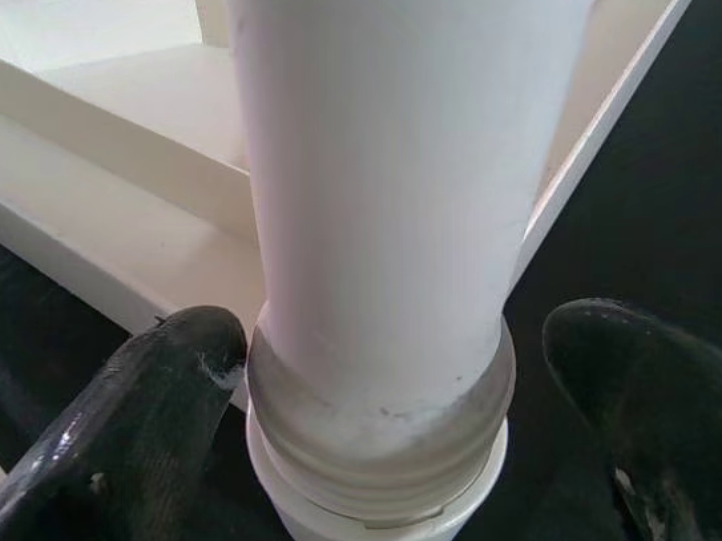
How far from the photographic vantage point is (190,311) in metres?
0.085

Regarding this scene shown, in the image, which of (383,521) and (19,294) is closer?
(383,521)

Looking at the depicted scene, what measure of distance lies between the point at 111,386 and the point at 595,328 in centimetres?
6.9

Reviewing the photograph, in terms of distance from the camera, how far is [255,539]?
0.115 meters

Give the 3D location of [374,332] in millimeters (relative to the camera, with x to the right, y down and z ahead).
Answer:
(2, 8, 67)

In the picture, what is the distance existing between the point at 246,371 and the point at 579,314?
5.5 cm

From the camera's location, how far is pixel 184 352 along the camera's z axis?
0.075 meters

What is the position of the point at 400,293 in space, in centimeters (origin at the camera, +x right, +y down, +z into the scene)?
(0.5, 0.3, 6.3)

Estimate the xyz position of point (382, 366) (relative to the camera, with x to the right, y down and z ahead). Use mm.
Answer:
(3, 13, 70)

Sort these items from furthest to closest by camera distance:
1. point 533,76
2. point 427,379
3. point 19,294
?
1. point 19,294
2. point 427,379
3. point 533,76

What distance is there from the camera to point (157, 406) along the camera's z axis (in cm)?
6.7

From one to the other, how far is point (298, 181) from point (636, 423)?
58mm

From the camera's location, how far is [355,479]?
8.5 cm

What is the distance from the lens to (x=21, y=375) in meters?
0.149

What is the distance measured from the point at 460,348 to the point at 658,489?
31 millimetres

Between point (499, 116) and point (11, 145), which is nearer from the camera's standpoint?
point (499, 116)

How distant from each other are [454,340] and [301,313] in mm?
21

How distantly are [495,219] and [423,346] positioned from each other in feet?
0.063

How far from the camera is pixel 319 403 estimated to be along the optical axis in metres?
0.079

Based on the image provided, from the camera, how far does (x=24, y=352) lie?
6.13 inches

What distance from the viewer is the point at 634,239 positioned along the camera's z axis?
0.189 metres

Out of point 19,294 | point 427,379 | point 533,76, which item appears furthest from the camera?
point 19,294

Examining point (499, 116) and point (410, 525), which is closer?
point (499, 116)
